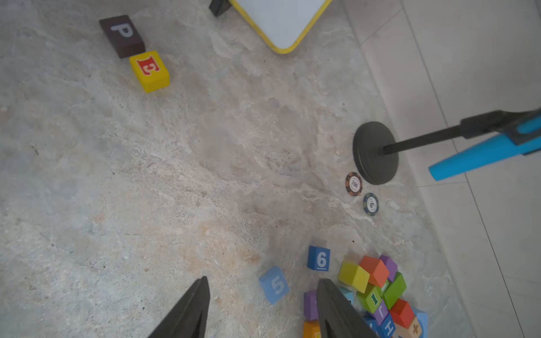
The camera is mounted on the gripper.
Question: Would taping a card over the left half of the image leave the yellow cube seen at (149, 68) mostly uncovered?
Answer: no

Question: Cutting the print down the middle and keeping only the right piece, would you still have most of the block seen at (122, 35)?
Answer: no

